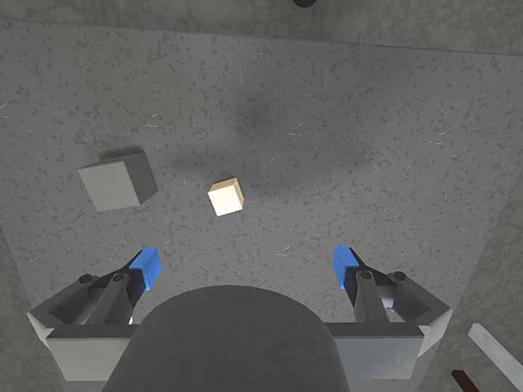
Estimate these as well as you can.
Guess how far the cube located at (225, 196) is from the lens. Estimated at 0.240 m.
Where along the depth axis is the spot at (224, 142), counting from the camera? It's about 0.248 m away.
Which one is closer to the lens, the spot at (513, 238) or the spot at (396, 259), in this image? The spot at (396, 259), I think.
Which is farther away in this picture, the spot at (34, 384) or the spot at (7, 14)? The more distant is the spot at (34, 384).
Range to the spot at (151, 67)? Around 0.222 m.
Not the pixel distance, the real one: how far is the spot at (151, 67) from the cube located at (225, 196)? Around 0.143 m.
